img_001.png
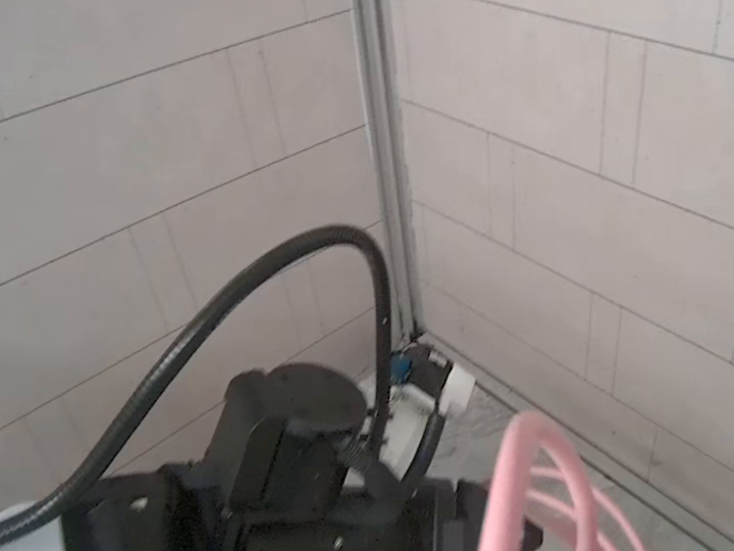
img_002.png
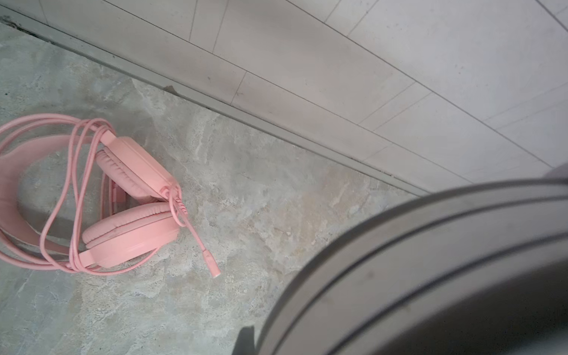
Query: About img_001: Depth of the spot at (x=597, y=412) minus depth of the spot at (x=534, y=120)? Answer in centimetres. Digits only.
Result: 11.7
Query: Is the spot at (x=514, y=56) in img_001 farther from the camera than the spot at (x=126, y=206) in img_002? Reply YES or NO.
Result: YES
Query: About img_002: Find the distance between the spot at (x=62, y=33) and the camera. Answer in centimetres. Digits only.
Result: 37.4
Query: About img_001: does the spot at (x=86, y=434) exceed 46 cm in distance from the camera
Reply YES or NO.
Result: YES
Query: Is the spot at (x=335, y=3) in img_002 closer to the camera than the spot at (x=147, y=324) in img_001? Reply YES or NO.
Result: YES
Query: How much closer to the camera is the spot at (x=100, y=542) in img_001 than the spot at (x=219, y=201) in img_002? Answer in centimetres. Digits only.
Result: 6.0
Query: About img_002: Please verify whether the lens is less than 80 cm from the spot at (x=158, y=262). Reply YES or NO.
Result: YES
